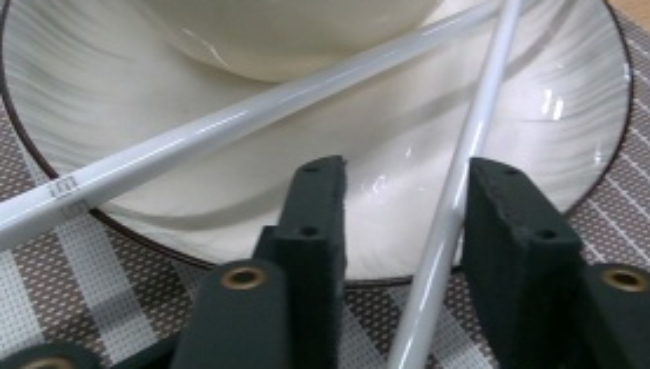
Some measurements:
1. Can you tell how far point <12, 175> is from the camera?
6.1 in, roughly.
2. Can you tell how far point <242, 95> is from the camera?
6.6 in, roughly.
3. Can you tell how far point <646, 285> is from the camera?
2.7 in, roughly.
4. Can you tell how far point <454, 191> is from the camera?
4.2 in, roughly.
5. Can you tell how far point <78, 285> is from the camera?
5.4 in, roughly.
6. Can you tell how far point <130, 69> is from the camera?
6.7 in, roughly.
